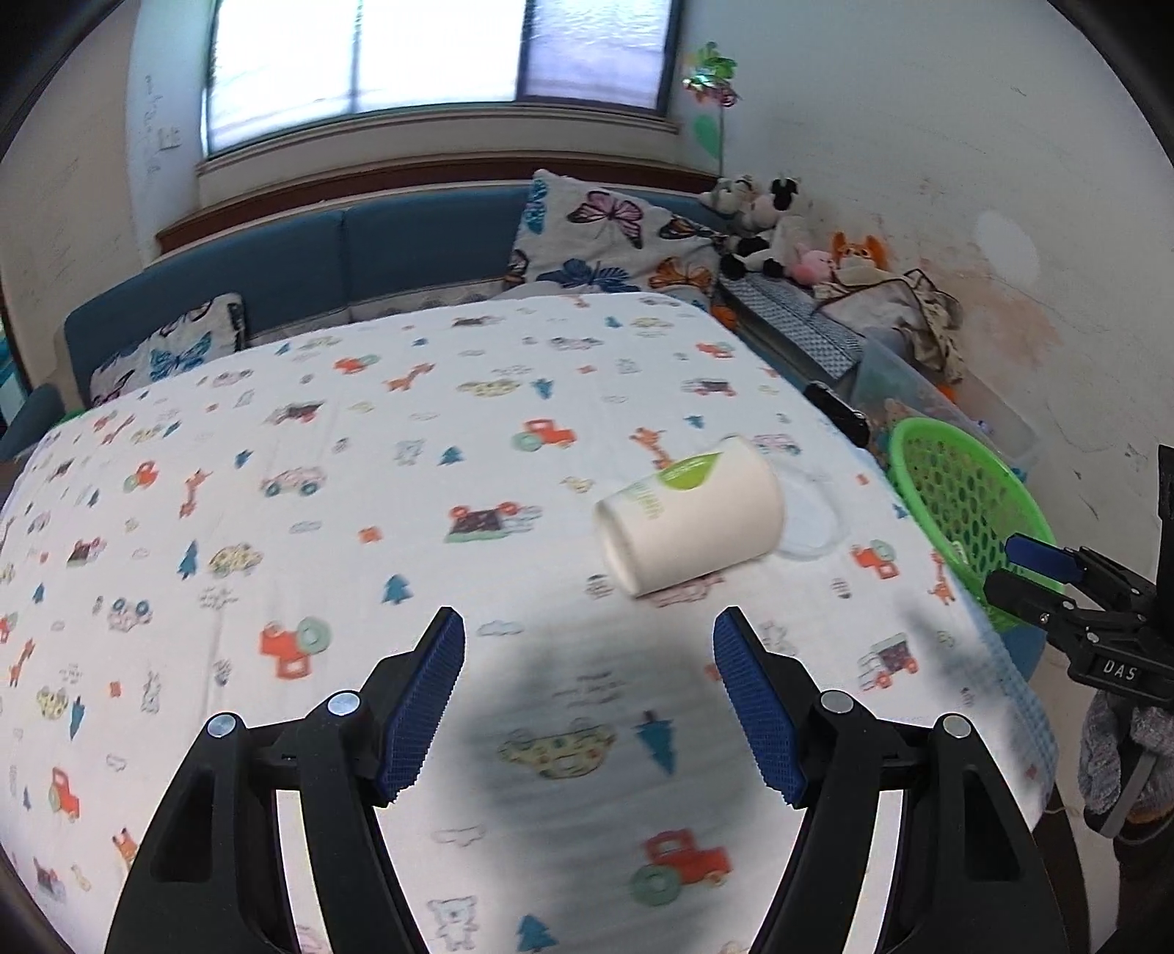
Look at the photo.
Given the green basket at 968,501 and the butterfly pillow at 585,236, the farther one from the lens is the butterfly pillow.
